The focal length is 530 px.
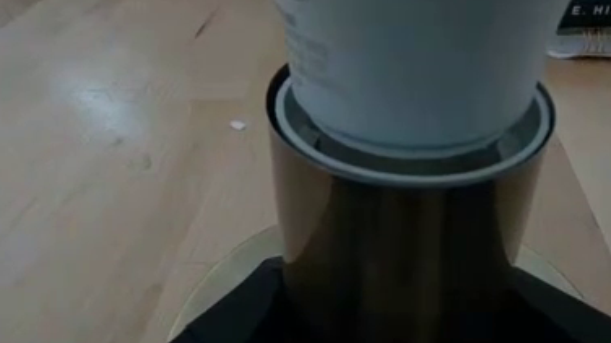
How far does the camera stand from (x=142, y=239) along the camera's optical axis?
170 mm

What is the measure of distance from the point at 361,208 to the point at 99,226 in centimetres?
13.4

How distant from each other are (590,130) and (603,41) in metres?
0.07

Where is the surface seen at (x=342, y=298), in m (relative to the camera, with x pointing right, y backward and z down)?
(0.006, -0.078, 0.019)

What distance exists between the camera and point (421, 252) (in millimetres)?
69

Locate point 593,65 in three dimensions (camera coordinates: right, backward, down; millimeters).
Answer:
(136, -241, -50)

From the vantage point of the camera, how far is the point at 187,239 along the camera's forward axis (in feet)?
0.55

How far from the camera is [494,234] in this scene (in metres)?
0.07

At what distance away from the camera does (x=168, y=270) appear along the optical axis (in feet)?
0.52

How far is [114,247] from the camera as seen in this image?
16.8 centimetres

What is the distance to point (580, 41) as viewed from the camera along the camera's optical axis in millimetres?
243

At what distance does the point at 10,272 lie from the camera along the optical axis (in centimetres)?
16.3

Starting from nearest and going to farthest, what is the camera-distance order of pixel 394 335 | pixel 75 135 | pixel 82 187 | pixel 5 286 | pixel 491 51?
pixel 491 51 → pixel 394 335 → pixel 5 286 → pixel 82 187 → pixel 75 135

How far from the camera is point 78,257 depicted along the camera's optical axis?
16.6cm

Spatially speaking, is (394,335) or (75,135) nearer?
(394,335)

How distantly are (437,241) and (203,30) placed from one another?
256 millimetres

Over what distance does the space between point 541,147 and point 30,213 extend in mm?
173

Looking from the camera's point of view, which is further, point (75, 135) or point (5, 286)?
point (75, 135)

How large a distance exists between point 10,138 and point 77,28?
11.4 cm

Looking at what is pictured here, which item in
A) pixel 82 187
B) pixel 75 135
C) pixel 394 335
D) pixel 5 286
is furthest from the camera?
pixel 75 135

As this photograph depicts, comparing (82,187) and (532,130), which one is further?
(82,187)

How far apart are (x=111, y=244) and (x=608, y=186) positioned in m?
0.17

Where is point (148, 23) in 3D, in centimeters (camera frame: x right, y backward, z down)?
(-9.0, -31.2, -8.5)
